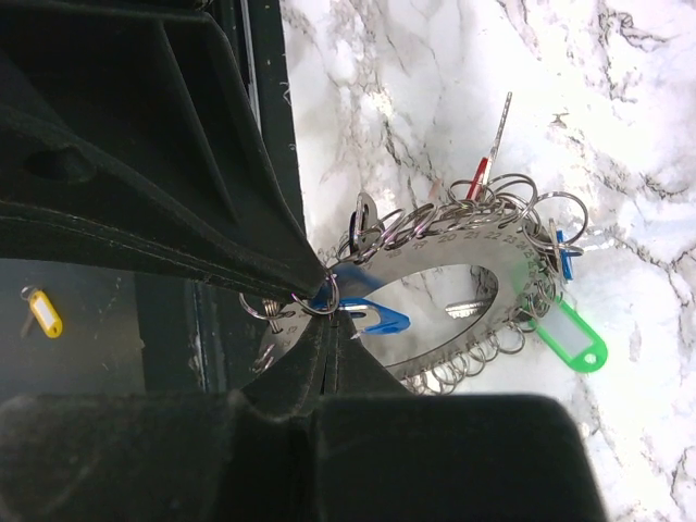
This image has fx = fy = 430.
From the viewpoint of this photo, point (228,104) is five inches away.
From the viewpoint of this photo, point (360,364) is four inches away.
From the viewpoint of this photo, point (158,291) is thirteen inches away.
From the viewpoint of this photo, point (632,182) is nine inches away.
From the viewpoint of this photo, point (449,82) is ten inches away.
